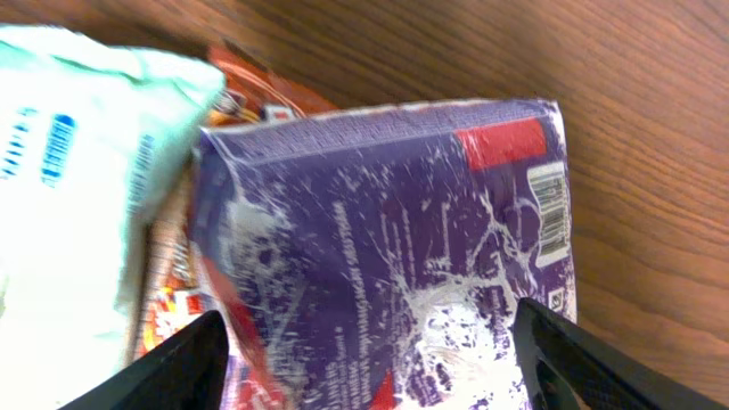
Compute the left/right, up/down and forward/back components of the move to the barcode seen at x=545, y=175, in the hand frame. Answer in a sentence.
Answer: To touch the barcode seen at x=545, y=175, the robot must shift its gripper 5.9 centimetres right, 3.0 centimetres up and 4.1 centimetres forward.
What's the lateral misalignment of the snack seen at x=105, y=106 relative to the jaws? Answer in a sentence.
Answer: Seen from the wrist camera, the snack seen at x=105, y=106 is offset from the fingertips by 6.5 centimetres left.
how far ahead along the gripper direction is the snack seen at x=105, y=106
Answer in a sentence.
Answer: The remaining forward travel before the fingers are even with the snack seen at x=105, y=106 is 2.3 centimetres.
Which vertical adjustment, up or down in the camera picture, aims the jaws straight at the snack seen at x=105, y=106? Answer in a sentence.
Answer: In the wrist camera image, pointing straight at the snack seen at x=105, y=106 requires the gripper to move up.
